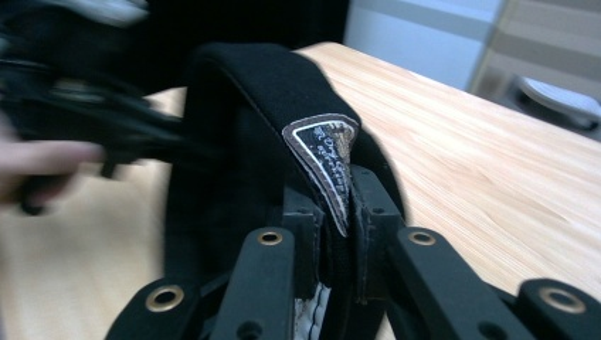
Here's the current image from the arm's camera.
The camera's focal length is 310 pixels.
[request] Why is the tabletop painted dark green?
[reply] The tabletop isn't dark green; it has a light wood-grain finish.
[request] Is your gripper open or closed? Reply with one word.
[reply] Closed
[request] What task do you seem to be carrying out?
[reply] You seem to be gripping and handling a black fabric item, such as a cap or bag, above a table.
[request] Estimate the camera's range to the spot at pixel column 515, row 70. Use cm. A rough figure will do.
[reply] 121 cm
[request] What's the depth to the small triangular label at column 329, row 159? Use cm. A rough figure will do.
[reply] 9 cm
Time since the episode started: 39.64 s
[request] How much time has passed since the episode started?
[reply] 39.64 seconds have passed since the episode started.
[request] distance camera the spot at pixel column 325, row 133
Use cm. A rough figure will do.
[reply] 9 cm
